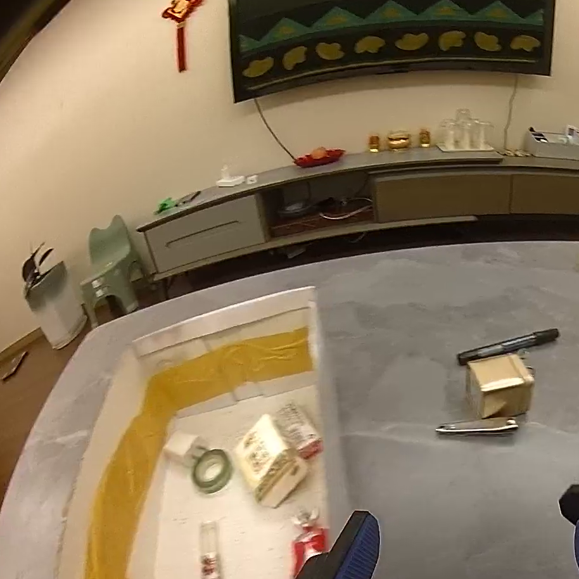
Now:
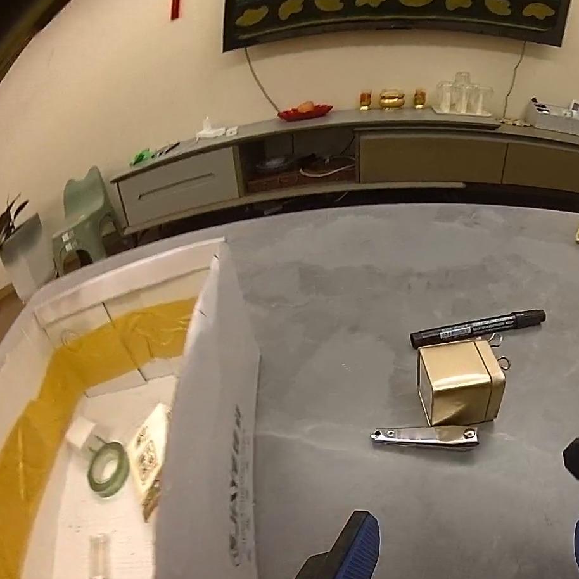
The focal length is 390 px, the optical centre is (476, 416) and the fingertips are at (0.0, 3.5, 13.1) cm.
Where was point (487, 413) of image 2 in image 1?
[522, 407]
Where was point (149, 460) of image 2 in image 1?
[262, 456]
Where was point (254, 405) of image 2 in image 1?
[338, 414]
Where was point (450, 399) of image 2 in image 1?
[494, 397]
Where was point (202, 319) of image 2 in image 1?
[317, 346]
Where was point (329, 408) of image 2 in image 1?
[401, 412]
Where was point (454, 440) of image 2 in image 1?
[499, 427]
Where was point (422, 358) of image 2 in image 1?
[471, 369]
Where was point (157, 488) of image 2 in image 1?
[272, 475]
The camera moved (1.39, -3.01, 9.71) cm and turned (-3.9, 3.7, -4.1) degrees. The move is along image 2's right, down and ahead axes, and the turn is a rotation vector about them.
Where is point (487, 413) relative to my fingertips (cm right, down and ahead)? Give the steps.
In image 1: (522, 407)
Lens distortion: small
With the camera's turn undone = (522, 407) rotated by (3.9, -3.7, 4.1) degrees = (498, 383)
Shift in y = 383 - 413 = -30 px
Pixels from centre = 383 - 416 = -33 px
Depth = (focal length · move down - pixels from centre · move ahead) / shift = (390 · (-3.01) - (-33) · 9.71) / (-30) = (-1173.9 - (-320.43)) / (-30) = -853.47 / (-30) = 28.4 cm
Right of the camera = (x - centre x) · depth / focal length = (487 - 476) · 28.4 / 390 = 0.8 cm
Down from the camera = (y - centre y) · depth / focal length = (413 - 416) · 28.4 / 390 = -0.2 cm
From the fingertips = (right, down, depth) - fingertips = (0.8, -0.2, 28.4) - (0.0, 3.5, 13.1) = (0.8, -3.7, 15.3) cm
Between the fingers? no
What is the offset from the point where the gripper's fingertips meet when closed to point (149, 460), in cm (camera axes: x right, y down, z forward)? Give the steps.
In image 1: (262, 456)
Lens distortion: too large to triangulate
Depth by eye ≈ 19.5 cm
Right of the camera ≈ -22.3 cm
Down from the camera ≈ 3.0 cm
From the fingertips = (right, down, depth) - fingertips = (-22.3, 3.0, 19.5) - (0.0, 3.5, 13.1) = (-22.3, -0.5, 6.4) cm
Between the fingers? no
